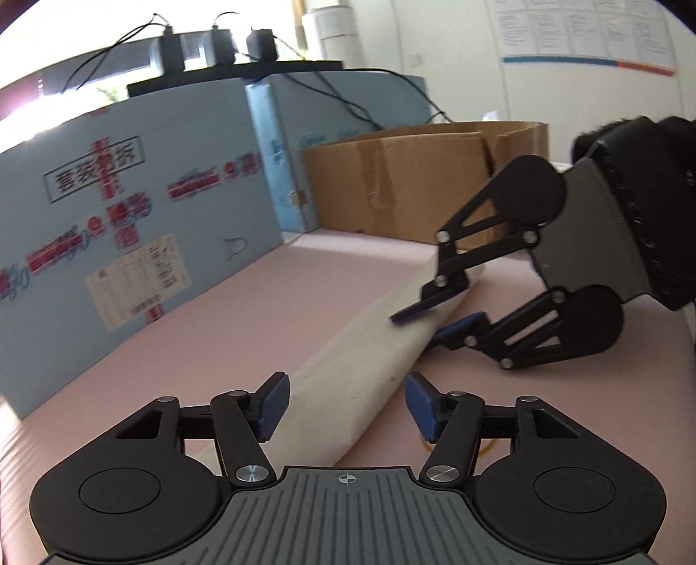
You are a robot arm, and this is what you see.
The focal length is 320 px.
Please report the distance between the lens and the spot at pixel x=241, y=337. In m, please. Roughly 0.289 m from the viewpoint.
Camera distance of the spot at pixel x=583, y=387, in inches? I'd say 6.3 in.
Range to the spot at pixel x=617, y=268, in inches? It's roughly 5.4 in from the lens.
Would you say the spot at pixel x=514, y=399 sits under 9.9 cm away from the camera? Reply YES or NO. NO
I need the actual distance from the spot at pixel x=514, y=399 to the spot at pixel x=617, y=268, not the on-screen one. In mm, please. I'd say 99 mm.
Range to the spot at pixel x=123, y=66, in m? I'd say 2.055 m.
